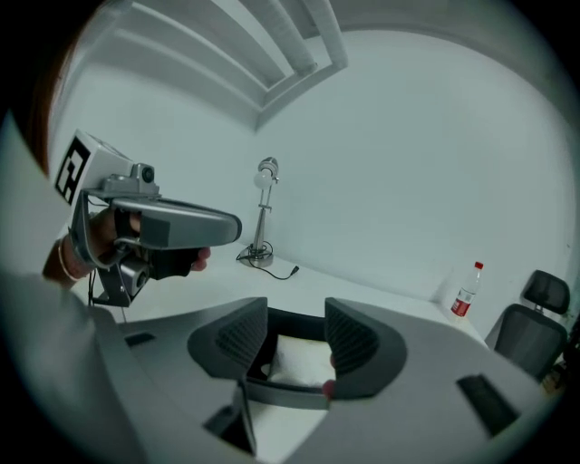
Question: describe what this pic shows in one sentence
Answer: A fisheye view past dark gripper jaws in a white-walled room, with another hand-held gripper at left, a desk lamp on a white table, a bottle and a dark office chair.

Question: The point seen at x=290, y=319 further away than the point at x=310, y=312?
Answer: Nope

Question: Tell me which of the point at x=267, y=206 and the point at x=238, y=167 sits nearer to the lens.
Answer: The point at x=267, y=206

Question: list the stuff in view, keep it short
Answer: Gripper jaws, a second hand-held gripper with a black-and-white marker, a desk lamp, a black cable, a bottle with a red cap, a dark chair and a white table.

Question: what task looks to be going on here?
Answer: Someone seems to be using hand-held grippers at a white table, but the exact task isn't clear.

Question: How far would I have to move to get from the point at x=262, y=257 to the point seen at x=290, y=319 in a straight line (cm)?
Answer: 38 centimeters

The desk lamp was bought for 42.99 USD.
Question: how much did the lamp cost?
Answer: 42.99 USD

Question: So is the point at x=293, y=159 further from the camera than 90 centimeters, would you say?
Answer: Nope

